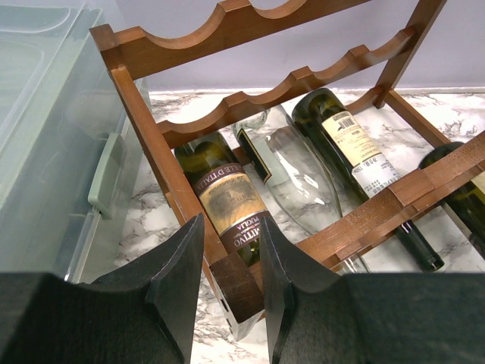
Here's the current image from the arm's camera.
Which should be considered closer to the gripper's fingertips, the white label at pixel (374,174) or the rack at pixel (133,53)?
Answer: The rack.
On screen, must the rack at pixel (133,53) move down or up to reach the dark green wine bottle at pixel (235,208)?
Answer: Down.
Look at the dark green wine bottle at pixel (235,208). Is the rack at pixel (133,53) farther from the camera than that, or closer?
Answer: Closer.
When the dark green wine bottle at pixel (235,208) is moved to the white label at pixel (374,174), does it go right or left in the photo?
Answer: Right.
